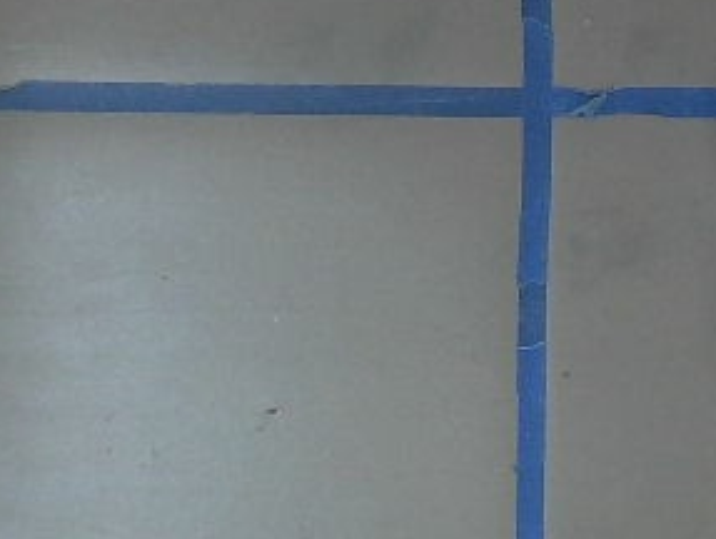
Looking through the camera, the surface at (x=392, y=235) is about 41 cm away.
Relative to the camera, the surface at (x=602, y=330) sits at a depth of 40 cm.
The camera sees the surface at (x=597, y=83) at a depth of 39 cm.
